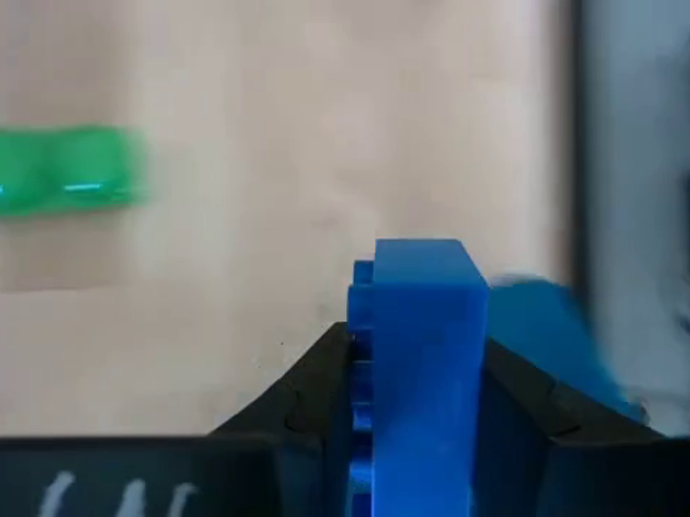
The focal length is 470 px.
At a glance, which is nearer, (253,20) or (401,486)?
(401,486)

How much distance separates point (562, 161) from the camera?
1.149 feet

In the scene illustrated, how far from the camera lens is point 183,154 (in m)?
0.226

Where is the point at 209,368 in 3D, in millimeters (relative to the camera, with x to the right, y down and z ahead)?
(-67, 54, 229)

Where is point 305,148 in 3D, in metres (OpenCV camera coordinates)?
(-0.022, -0.060, 0.256)

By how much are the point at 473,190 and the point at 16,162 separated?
25.2 cm

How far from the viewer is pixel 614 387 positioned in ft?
0.880

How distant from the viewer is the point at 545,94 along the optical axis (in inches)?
13.79

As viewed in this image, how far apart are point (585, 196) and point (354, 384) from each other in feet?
1.045

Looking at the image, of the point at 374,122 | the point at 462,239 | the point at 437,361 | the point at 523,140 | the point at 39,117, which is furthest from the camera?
the point at 523,140

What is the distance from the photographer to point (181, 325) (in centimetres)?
22.3

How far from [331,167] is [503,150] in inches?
5.48

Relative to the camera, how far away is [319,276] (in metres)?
0.258

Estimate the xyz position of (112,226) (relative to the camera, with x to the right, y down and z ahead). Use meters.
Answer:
(-0.104, -0.014, 0.211)

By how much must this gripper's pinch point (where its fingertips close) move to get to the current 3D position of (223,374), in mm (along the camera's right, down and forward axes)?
(-73, 38, 123)

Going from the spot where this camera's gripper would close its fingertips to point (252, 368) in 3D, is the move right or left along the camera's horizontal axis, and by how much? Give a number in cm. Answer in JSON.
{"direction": "left", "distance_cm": 6.0}

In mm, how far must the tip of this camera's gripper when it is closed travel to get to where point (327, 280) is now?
154

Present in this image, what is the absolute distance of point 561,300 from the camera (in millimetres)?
246

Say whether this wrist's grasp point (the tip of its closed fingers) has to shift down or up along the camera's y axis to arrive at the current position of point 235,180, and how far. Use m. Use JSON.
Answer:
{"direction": "up", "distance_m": 0.059}

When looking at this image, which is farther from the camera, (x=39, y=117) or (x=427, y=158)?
(x=427, y=158)

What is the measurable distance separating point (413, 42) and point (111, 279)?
0.224 m

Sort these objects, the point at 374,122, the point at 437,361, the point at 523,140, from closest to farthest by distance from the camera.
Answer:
the point at 437,361, the point at 374,122, the point at 523,140

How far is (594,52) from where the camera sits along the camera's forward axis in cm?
36.3

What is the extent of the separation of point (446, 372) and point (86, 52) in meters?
0.214

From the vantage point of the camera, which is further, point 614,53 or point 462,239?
point 614,53

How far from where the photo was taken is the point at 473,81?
1.036 feet

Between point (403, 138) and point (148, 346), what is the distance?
0.186 metres
